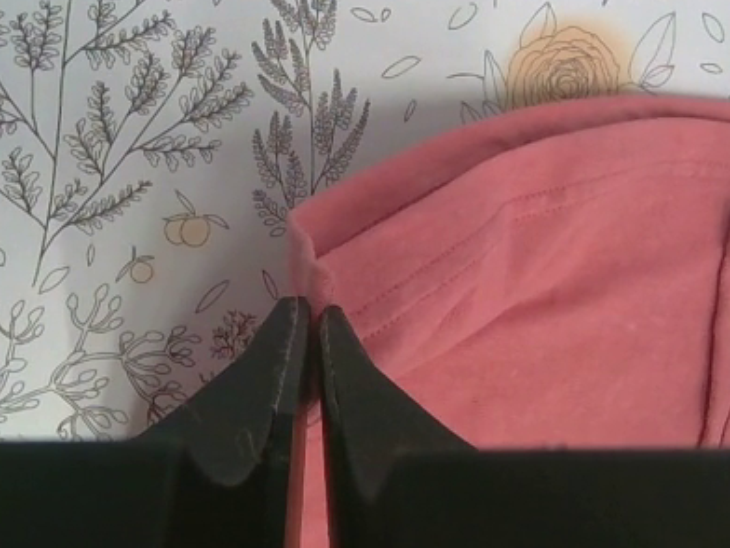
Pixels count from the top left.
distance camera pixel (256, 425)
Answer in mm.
85 mm
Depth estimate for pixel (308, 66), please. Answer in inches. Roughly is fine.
8 in
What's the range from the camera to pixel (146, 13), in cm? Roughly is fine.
20 cm
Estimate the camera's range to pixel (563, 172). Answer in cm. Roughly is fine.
24 cm
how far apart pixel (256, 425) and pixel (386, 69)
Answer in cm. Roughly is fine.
16 cm
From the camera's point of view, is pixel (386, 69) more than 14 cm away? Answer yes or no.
yes
